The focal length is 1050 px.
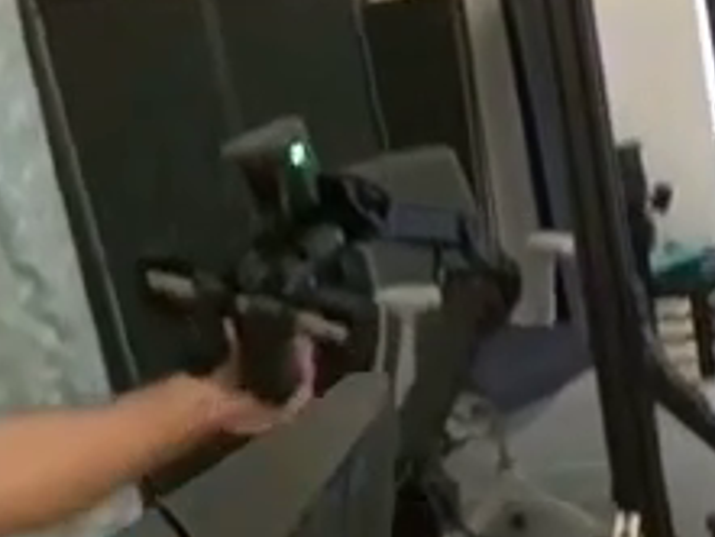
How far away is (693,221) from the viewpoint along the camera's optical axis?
2.669 metres

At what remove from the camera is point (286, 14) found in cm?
339.6

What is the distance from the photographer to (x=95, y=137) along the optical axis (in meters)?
2.828

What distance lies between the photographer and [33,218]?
2685mm

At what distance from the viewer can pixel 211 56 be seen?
3171 mm

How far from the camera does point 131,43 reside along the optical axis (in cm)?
294.2

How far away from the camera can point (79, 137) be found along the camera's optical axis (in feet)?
9.128

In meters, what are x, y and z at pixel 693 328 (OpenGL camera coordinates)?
(0.622, -0.111, -1.888)

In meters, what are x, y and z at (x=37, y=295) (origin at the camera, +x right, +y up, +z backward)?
(-0.748, -0.064, -2.665)

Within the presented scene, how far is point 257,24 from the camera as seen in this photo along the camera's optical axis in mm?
3291

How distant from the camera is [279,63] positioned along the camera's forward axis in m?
3.352

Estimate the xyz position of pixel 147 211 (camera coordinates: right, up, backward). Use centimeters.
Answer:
(-54.6, 15.3, -293.6)

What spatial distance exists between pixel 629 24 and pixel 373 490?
3.080 m
